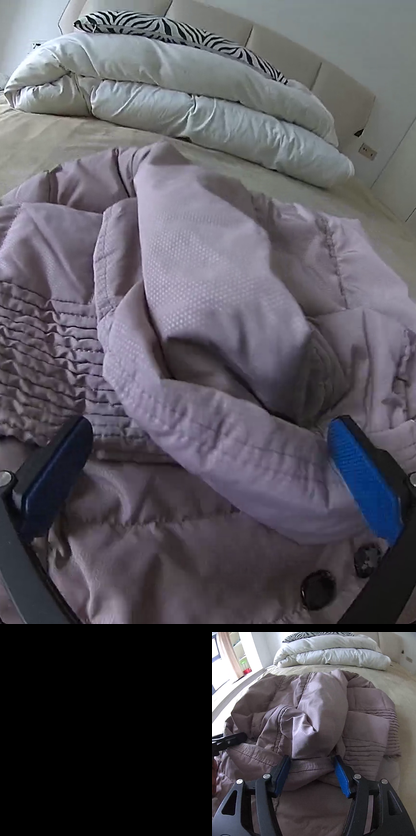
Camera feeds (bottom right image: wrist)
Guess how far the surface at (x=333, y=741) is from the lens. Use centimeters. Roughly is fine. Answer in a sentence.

The distance from the camera to the surface at (x=333, y=741) is 12 cm.

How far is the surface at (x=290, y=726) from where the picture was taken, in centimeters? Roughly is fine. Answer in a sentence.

The surface at (x=290, y=726) is at a depth of 13 cm.

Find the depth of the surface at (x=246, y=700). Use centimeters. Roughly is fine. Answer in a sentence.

The surface at (x=246, y=700) has a depth from the camera of 18 cm.

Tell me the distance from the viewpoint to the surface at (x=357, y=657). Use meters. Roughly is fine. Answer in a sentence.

The z-distance from the camera to the surface at (x=357, y=657) is 0.45 m.

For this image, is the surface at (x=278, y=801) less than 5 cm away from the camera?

no

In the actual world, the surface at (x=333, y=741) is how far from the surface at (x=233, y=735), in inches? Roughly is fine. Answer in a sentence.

The vector from the surface at (x=333, y=741) to the surface at (x=233, y=735) has a length of 7 in.

